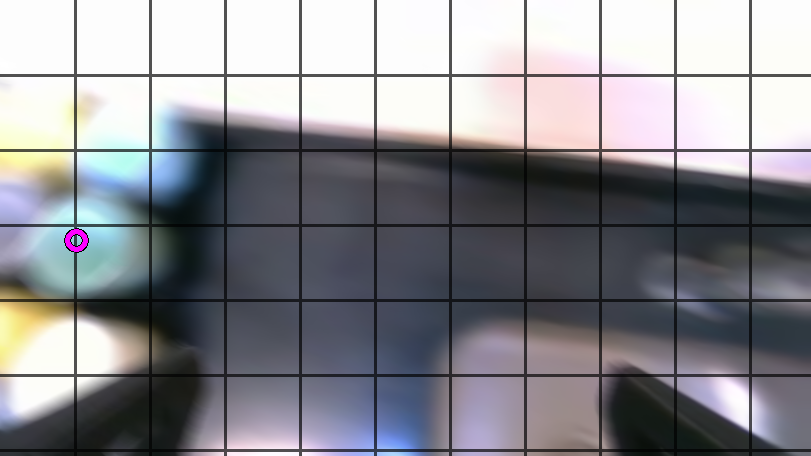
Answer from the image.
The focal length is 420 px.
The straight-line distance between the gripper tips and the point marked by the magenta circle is 35 cm.
